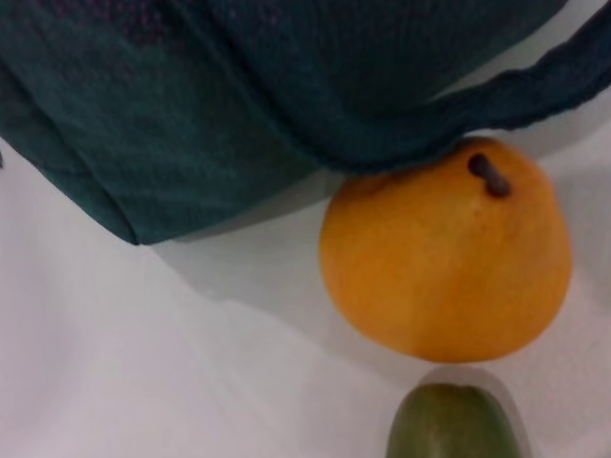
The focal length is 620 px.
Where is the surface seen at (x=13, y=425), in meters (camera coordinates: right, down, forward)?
(-0.107, 0.072, 0.232)

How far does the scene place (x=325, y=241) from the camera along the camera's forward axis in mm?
200

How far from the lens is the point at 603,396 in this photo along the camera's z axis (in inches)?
7.90

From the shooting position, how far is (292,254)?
0.232 m

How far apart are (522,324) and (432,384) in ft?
0.114

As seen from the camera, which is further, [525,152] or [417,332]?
[525,152]

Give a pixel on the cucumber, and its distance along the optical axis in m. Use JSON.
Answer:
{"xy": [452, 434], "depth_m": 0.175}

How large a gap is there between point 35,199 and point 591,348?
21.3cm

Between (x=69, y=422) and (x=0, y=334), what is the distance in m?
0.045

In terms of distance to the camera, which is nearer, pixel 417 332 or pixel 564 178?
pixel 417 332

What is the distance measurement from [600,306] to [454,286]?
0.215 ft

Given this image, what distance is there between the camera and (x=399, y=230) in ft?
0.582

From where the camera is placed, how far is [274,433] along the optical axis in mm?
216

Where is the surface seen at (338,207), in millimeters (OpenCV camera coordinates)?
(10, -7, 199)

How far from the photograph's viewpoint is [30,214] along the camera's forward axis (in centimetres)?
25.2

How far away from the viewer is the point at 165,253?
0.238 metres

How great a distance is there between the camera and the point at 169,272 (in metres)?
0.236

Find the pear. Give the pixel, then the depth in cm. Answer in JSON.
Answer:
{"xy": [445, 254], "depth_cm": 17.2}
